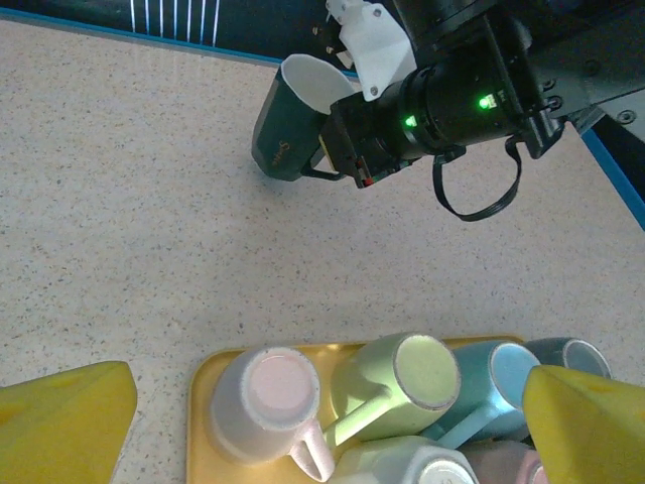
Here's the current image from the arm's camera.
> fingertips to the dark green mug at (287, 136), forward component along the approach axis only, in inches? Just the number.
11.8
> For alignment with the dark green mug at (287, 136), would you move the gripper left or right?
left
